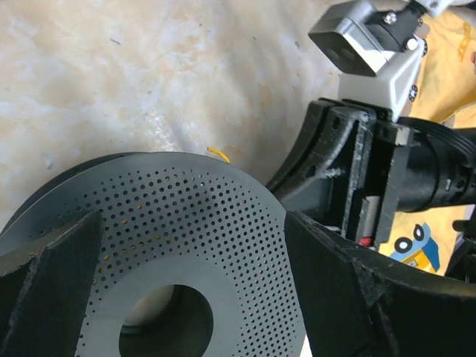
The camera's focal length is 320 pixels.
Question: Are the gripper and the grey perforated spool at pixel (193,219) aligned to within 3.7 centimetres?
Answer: Yes.

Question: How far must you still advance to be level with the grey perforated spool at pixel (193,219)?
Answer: Approx. 0.014 metres.

